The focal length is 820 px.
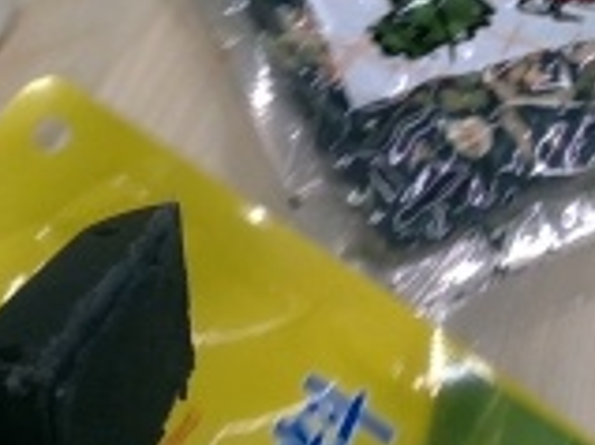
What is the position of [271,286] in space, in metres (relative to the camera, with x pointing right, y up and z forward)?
(-0.005, -0.013, 0.169)

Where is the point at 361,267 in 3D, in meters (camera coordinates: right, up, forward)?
(0.015, -0.010, 0.188)

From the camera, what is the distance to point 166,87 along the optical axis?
0.22 m

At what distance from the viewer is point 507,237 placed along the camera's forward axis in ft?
0.61

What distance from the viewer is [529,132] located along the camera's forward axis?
191mm

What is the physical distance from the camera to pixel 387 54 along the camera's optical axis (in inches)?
7.95

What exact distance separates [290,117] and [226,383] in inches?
2.69

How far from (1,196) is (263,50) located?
7.3cm

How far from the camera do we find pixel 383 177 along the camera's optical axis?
187 millimetres

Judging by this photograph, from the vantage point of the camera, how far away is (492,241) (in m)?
0.18

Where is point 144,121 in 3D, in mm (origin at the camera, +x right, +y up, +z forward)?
(-38, 26, 212)

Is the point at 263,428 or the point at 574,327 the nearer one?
the point at 263,428

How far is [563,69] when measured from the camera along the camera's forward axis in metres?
0.20

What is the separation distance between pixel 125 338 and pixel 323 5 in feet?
0.49

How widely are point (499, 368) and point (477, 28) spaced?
3.41 inches

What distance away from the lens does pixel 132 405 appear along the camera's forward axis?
0.263 ft

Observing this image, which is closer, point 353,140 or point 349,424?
point 349,424

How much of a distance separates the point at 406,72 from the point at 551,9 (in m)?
0.04

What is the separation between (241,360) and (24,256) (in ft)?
0.16

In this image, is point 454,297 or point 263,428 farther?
point 454,297

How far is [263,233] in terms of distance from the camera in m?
0.17
